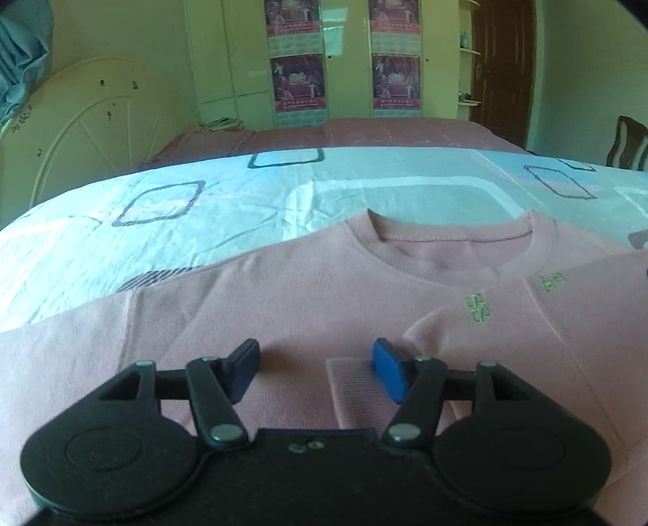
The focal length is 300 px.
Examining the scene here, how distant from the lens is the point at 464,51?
1863 mm

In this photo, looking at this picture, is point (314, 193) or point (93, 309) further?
point (314, 193)

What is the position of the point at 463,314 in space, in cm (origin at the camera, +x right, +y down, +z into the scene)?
(8.6, 2.3, 16.2)

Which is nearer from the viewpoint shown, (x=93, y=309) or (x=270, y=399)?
(x=270, y=399)

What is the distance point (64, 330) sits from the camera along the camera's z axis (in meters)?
0.170

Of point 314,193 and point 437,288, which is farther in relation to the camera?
point 314,193

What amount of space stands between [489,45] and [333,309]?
3.246m

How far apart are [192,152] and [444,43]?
201.1 cm

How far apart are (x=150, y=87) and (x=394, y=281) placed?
1.727 m

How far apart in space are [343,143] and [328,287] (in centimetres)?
119.7

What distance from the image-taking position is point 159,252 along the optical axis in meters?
0.245

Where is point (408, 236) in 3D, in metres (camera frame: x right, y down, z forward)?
(0.073, -0.031, 0.234)

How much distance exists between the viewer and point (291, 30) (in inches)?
63.60

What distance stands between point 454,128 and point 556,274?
1.557m

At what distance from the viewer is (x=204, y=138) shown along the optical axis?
1524 mm

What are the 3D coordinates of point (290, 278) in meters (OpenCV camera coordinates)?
(-0.018, 0.003, 0.201)

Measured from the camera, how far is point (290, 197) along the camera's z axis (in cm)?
30.7

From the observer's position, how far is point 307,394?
134 millimetres

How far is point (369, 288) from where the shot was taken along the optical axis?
18.9cm

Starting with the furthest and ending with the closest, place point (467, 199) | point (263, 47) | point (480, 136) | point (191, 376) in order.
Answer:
point (263, 47) > point (480, 136) > point (467, 199) > point (191, 376)

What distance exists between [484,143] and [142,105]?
1694mm

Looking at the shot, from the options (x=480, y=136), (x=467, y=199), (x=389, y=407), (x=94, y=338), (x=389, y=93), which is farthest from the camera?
(x=389, y=93)

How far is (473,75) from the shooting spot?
2113 mm
